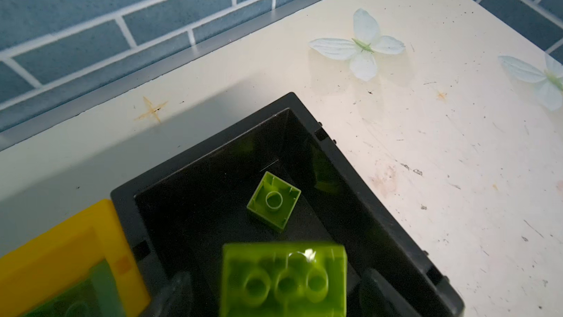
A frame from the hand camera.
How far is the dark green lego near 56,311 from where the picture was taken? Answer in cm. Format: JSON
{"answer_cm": 14.5}
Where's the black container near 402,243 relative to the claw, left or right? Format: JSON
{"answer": "right"}
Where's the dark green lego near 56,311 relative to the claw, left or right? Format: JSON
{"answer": "left"}
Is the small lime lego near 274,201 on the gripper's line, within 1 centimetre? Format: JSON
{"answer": false}
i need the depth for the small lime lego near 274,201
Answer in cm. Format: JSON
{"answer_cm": 18.9}
